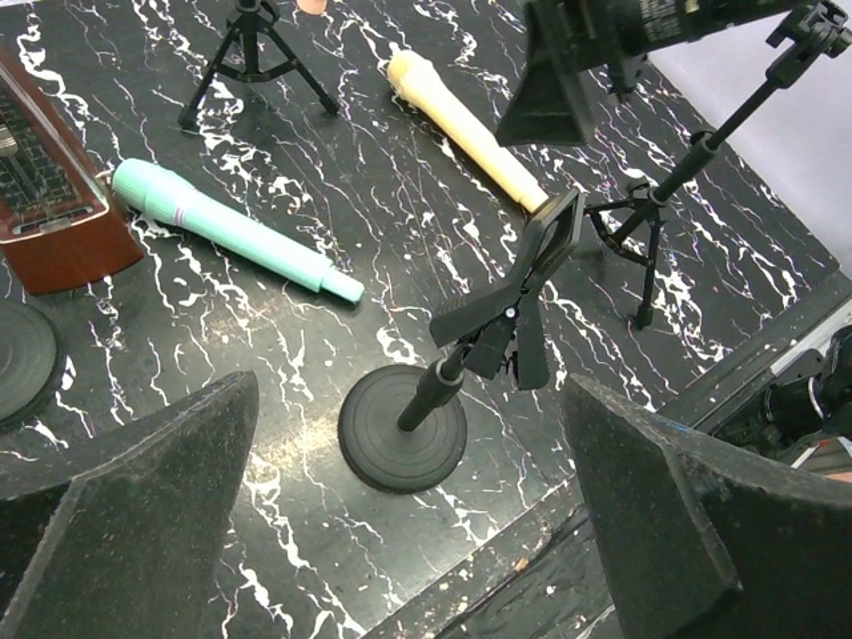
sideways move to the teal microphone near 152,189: left 8.9 inches
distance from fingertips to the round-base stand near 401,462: 11.3 inches
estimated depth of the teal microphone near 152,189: 17.5 inches
